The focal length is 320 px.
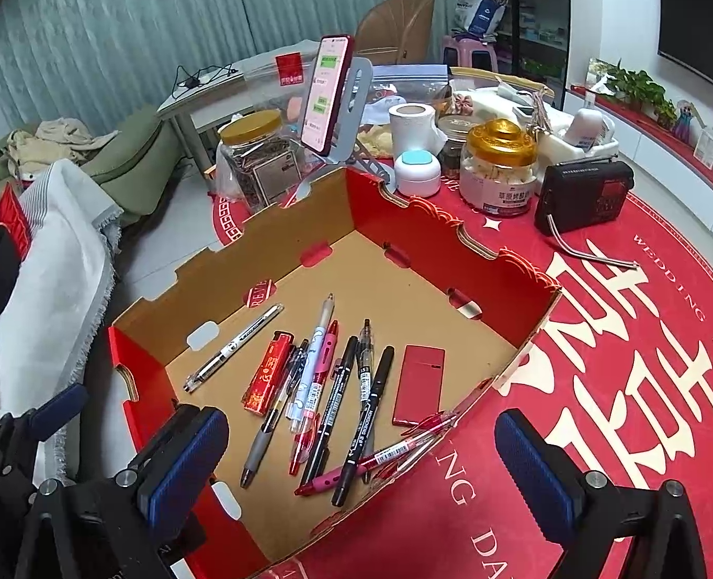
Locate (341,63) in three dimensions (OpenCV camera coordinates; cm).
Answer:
(-1.7, -26.4, 30.8)

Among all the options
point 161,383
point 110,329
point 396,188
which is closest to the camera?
point 110,329

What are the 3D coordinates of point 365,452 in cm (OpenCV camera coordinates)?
(0.7, 12.1, 21.9)

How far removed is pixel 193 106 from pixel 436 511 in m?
1.37

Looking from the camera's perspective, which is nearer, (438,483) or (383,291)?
(438,483)

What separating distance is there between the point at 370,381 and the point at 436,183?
0.907 feet

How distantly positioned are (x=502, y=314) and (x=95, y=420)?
3.820 feet

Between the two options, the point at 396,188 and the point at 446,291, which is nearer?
the point at 446,291

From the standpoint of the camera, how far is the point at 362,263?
34.9 centimetres

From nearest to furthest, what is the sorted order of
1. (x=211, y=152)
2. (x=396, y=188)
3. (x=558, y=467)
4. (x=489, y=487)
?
(x=558, y=467) → (x=489, y=487) → (x=396, y=188) → (x=211, y=152)

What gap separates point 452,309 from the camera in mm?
295

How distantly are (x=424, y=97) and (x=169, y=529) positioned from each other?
1.798 ft

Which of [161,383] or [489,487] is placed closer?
[489,487]

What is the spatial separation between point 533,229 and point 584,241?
0.238 ft

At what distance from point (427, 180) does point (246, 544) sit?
1.410ft

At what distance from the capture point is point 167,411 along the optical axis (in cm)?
23.5

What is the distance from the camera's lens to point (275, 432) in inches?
9.53

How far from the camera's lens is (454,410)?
0.23 meters

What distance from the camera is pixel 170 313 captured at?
280 mm

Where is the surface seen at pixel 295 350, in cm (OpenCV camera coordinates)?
(-5.4, 5.4, 27.9)

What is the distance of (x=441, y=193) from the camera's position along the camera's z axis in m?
0.42

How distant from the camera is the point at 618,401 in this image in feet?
0.68

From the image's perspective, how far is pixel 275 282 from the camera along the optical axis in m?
0.35
